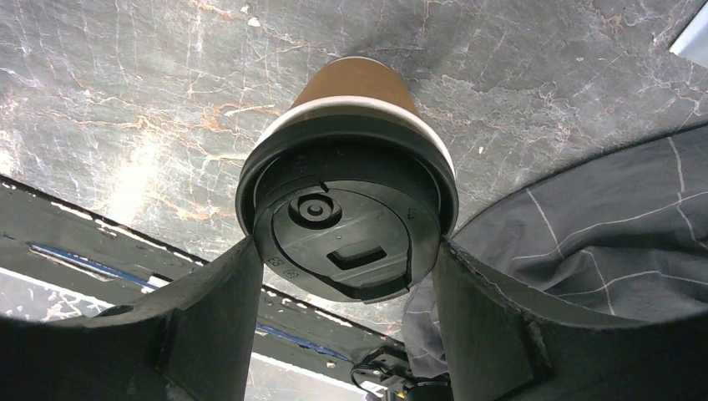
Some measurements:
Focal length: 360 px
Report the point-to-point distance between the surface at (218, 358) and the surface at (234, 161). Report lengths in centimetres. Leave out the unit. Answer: 18.3
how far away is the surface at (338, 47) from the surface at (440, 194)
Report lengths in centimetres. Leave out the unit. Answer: 11.8
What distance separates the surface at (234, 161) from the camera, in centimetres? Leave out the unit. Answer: 25.9
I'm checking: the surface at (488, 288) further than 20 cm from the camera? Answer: No
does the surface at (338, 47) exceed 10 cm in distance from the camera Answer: Yes
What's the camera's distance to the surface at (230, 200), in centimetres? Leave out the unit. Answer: 28.2
